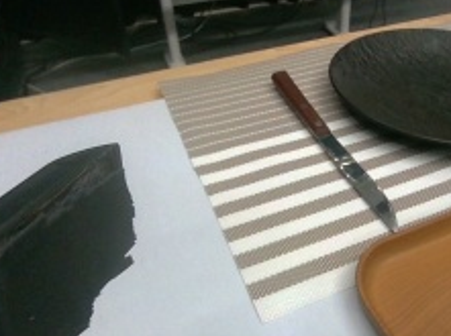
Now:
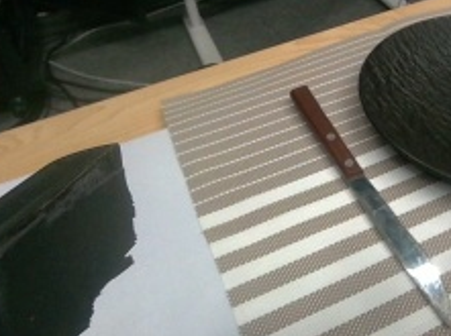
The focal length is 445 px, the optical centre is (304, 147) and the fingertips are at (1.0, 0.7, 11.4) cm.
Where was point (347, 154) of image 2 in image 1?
[318, 119]
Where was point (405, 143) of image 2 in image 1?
[366, 109]
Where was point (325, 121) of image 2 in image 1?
[301, 96]
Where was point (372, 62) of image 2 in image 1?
[341, 56]
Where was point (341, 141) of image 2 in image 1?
[314, 111]
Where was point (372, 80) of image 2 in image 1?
[341, 69]
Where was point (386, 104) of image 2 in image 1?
[352, 86]
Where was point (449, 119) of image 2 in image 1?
[403, 99]
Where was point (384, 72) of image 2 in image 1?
[351, 64]
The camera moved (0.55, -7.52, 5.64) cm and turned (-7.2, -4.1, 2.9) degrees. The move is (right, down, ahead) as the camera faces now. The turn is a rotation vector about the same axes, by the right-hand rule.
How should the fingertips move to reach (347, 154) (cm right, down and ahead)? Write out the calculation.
Match in image 1: (318, 119)
Lens distortion: small
Corrected for the turn = (318, 119) rotated by (7.2, 4.1, -2.9) degrees = (348, 60)
Parallax in y = 60 - 154 = -94 px
Pixels from centre = 60 - 147 = -87 px
Depth = (focal length × move down - pixels from centre × move ahead) / parallax = (445 × (-7.52) - (-87) × 5.64) / (-94) = (-3346.4 - (-490.68)) / (-94) = -2855.72 / (-94) = 30.4 cm
Right of the camera = (x - centre x) × depth / focal length = (347 - 304) × 30.4 / 445 = 2.9 cm
Down from the camera = (y - centre y) × depth / focal length = (154 - 147) × 30.4 / 445 = 0.5 cm
From the fingertips = (right, down, depth) - fingertips = (2.9, 0.5, 30.4) - (1.0, 0.7, 11.4) = (1.9, -0.2, 19.0) cm
Would closing now pinch that exact spot? no
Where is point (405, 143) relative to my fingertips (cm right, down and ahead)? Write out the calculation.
Match in image 1: (366, 109)
Lens distortion: small
Corrected for the turn = (366, 109) rotated by (7.2, 4.1, -2.9) degrees = (397, 47)
Parallax in y = 47 - 143 = -96 px
Pixels from centre = 47 - 147 = -100 px
Depth = (focal length × move down - pixels from centre × move ahead) / parallax = (445 × (-7.52) - (-100) × 5.64) / (-96) = (-3346.4 - (-564)) / (-96) = -2782.4 / (-96) = 29.0 cm
Right of the camera = (x - centre x) × depth / focal length = (405 - 304) × 29.0 / 445 = 6.6 cm
Down from the camera = (y - centre y) × depth / focal length = (143 - 147) × 29.0 / 445 = -0.3 cm
From the fingertips = (right, down, depth) - fingertips = (6.6, -0.3, 29.0) - (1.0, 0.7, 11.4) = (5.6, -1.0, 17.6) cm
Would closing now pinch that exact spot? no
